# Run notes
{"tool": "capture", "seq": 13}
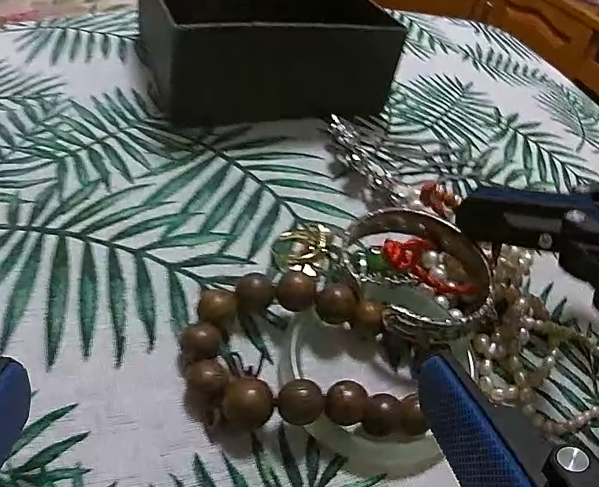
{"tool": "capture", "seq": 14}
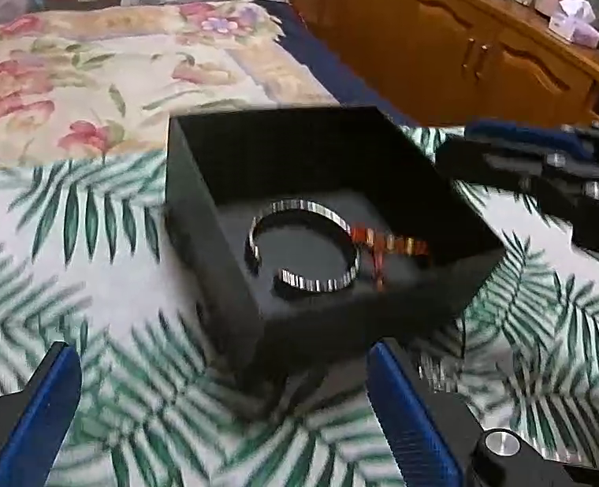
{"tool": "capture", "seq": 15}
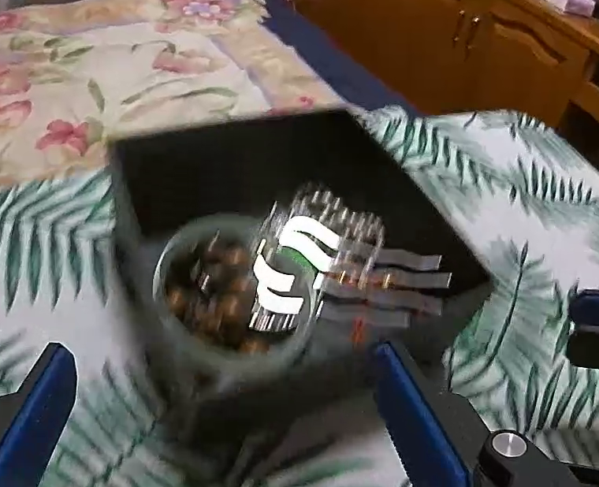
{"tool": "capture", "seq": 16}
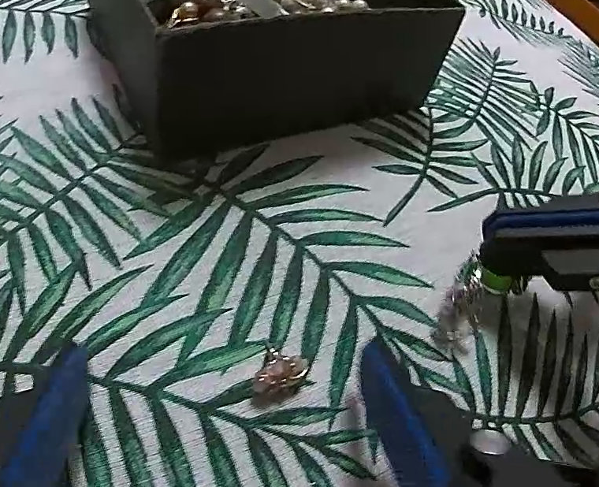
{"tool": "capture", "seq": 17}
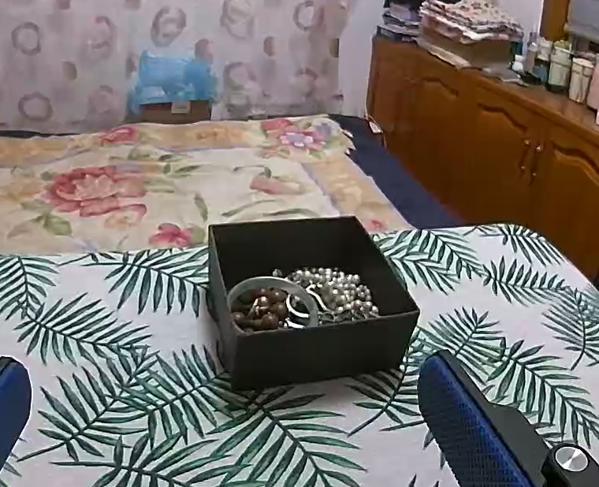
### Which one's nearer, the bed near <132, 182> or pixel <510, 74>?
I'd say the bed near <132, 182>.

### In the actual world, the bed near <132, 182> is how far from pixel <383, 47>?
Straight line: 156.4 cm.

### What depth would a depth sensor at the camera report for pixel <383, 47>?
221.8 cm or so.

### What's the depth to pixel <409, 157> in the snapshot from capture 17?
Roughly 216.5 cm.

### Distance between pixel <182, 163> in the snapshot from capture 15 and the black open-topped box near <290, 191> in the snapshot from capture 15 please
Best guess: 6.7 cm.

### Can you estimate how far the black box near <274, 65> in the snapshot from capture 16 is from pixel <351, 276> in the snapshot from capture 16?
roughly 7.3 cm

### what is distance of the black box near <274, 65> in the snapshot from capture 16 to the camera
About 15.1 cm.

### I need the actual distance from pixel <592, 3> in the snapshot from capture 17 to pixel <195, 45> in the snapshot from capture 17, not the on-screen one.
Close to 173.8 cm.

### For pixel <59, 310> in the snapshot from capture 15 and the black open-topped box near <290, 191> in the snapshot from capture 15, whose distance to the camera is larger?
The more distant is the black open-topped box near <290, 191> in the snapshot from capture 15.

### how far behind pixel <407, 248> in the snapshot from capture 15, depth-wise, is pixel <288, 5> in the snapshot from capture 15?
I'd say 105.0 cm.

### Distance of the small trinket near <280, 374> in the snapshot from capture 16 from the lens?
Approximately 12.9 cm.

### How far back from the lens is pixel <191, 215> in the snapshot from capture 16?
Roughly 15.8 cm.

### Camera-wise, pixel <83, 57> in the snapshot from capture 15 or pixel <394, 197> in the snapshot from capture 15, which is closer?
Pixel <394, 197> in the snapshot from capture 15 is closer to the camera.

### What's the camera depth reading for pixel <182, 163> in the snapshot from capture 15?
Maybe 22.2 cm.

